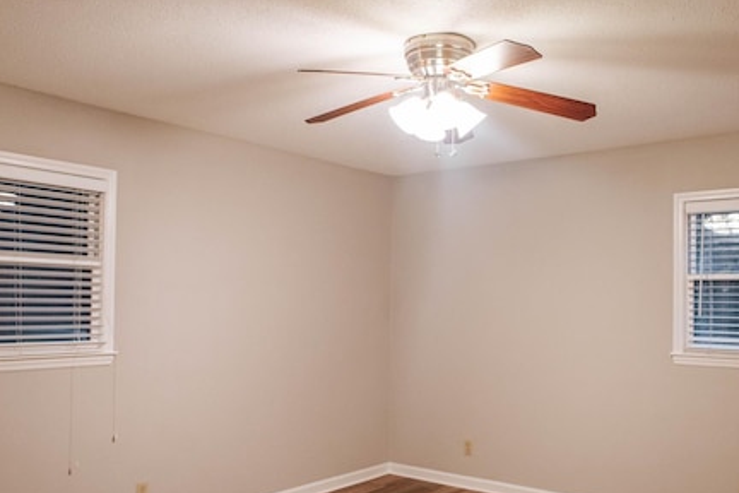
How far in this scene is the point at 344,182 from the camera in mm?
5504

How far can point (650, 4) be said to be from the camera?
2464 millimetres

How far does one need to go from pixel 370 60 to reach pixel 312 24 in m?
0.48

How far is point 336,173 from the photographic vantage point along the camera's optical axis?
5427 mm

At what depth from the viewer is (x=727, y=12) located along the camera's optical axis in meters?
2.53

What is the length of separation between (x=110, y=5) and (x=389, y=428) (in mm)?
4222

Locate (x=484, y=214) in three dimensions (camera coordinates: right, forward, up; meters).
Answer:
(0.92, 5.38, 0.25)

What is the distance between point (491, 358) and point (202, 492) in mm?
2370

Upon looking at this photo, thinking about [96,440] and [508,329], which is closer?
[96,440]

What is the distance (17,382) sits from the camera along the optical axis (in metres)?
3.49

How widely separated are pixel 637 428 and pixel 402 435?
2.01 metres

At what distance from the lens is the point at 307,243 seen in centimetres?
515

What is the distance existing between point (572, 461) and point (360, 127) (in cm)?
279

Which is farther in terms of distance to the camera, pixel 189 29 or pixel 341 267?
pixel 341 267

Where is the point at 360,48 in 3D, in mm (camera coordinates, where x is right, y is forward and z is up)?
(-39, 2962, 848)

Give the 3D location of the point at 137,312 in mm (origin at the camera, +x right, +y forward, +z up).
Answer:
(-1388, 4039, -399)

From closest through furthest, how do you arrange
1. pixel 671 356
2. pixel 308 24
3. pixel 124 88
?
pixel 308 24 → pixel 124 88 → pixel 671 356

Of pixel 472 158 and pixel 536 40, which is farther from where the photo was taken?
pixel 472 158

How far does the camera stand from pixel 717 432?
418 centimetres

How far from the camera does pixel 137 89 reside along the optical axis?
3.58 metres

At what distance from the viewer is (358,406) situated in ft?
18.1

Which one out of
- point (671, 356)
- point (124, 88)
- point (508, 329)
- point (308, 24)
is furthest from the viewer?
point (508, 329)

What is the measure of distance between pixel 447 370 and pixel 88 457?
2839mm
